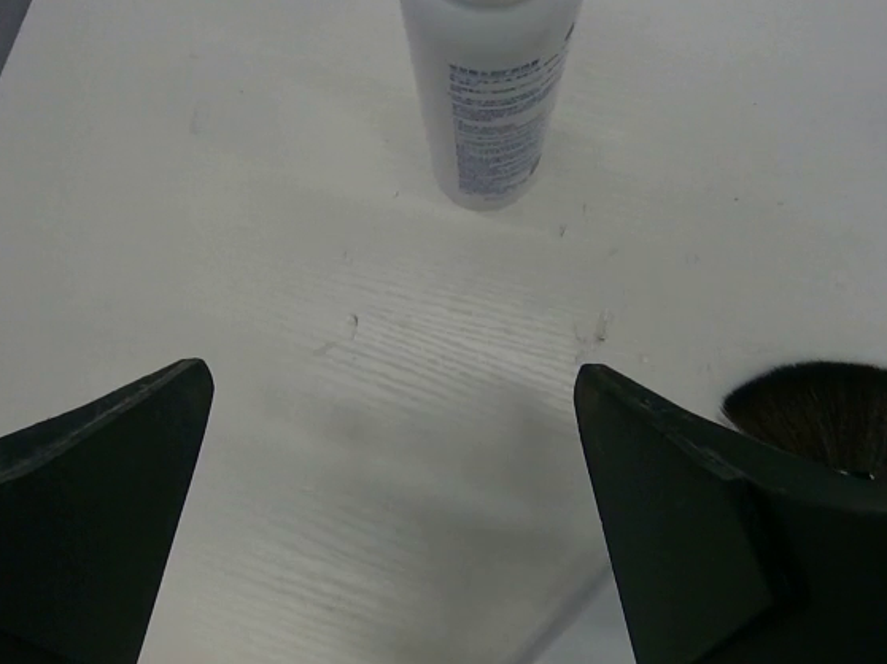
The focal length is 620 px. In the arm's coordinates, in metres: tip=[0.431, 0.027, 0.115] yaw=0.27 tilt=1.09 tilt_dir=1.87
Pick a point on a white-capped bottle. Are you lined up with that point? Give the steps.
White-capped bottle: pixel (493, 57)
Where the gripper would land if it went straight down: (415, 400)
Offset right in the picture ≈ 0.025 m
Offset up in the picture ≈ 0.072 m
Picture right, in the arm's axes = (cos(yaw), sin(yaw)) = (cos(0.27), sin(0.27)) = (0.964, 0.267)
Picture up, in the arm's axes = (-sin(yaw), cos(yaw)) = (-0.267, 0.964)
Move = offset right * picture right + offset up * picture up = 0.025 * (0.964, 0.267) + 0.072 * (-0.267, 0.964) = (0.005, 0.076) m
New position = tip + move = (0.431, 0.027) + (0.005, 0.076) = (0.436, 0.103) m
Distance to move = sqrt(0.005^2 + 0.076^2) = 0.076 m
Lined up (within 0.02 m)? 0.076 >= 0.02, so no
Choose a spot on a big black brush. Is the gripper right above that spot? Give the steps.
Big black brush: pixel (835, 410)
Where the gripper would land if it went straight down: (415, 400)
Offset right in the picture ≈ 0.151 m
Offset up in the picture ≈ -0.005 m
Picture right, in the arm's axes = (cos(yaw), sin(yaw)) = (cos(0.27), sin(0.27)) = (0.964, 0.267)
Picture up, in the arm's axes = (-sin(yaw), cos(yaw)) = (-0.267, 0.964)
Move = offset right * picture right + offset up * picture up = 0.151 * (0.964, 0.267) + (-0.005) * (-0.267, 0.964) = (0.147, 0.035) m
New position = tip + move = (0.431, 0.027) + (0.147, 0.035) = (0.578, 0.062) m
Distance to move = sqrt(0.147^2 + 0.035^2) = 0.151 m
Lined up (within 0.02 m)? 0.151 >= 0.02, so no
